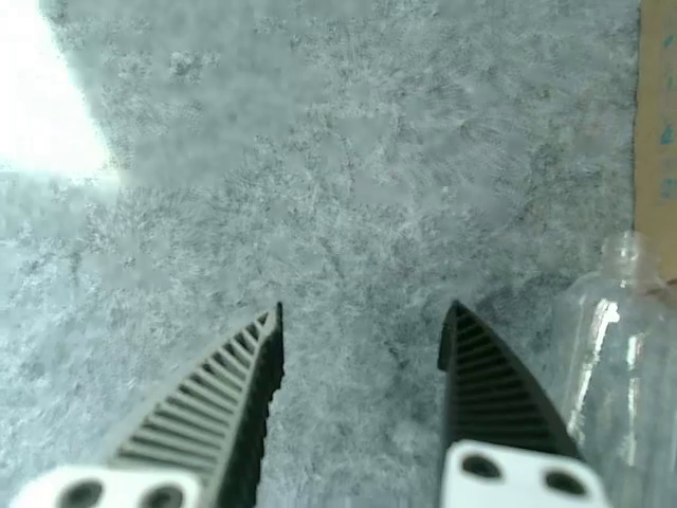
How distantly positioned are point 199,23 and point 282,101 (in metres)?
0.06

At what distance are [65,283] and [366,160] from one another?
13.9 cm

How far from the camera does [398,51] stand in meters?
0.22

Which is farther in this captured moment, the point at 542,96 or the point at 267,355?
the point at 542,96

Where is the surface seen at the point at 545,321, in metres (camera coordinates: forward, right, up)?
(0.183, 0.079, -0.024)

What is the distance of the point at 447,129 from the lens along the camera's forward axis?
20.8cm

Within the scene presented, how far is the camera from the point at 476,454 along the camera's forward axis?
76 mm

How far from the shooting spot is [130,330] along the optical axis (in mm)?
195

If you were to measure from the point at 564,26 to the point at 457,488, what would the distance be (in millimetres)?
221

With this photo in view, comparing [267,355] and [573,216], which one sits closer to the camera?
[267,355]

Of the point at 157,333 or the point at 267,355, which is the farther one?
the point at 157,333

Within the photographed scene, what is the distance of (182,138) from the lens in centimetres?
21.6

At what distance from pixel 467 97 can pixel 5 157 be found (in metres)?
0.21

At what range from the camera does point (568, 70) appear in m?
0.21

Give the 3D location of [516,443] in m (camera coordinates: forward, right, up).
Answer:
(0.082, 0.031, -0.032)

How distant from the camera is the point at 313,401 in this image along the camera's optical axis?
183 millimetres

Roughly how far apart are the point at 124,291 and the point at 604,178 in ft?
0.67

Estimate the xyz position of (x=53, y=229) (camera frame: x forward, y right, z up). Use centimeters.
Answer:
(21.0, -12.5, 1.3)

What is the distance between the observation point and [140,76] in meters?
0.23

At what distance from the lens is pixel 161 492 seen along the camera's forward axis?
7.1cm

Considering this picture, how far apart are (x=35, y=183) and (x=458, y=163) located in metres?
0.19
